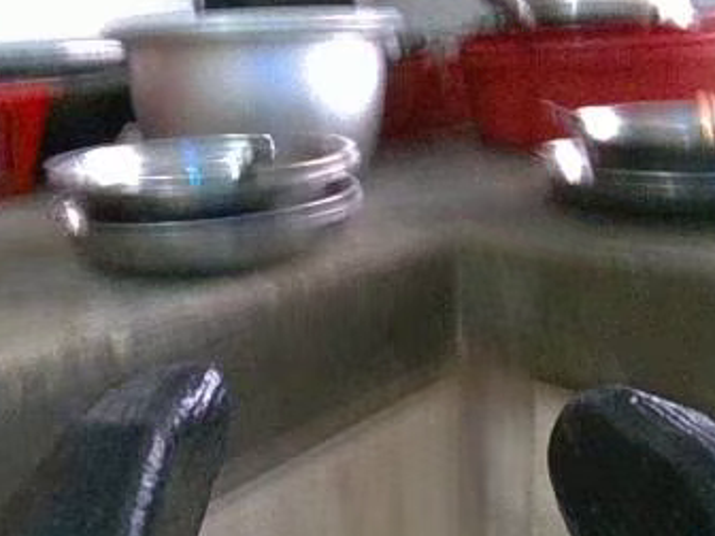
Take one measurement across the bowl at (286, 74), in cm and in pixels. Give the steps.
Real span ≈ 19.9 cm
Endpoints: (127, 58), (384, 84)
Apparent span = √((384 - 127)² + (84 - 58)²) = 258 px
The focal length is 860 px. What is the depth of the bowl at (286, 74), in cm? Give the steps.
Depth = focal length · real span / apparent span = 860 · 19.9 / 258 = 66.3 cm
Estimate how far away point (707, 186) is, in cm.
44.5
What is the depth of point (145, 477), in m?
0.070
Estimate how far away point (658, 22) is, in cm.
72.4
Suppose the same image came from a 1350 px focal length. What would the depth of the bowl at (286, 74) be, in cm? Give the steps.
Depth = focal length · real span / apparent span = 1350 · 19.9 / 258 = 104.1 cm
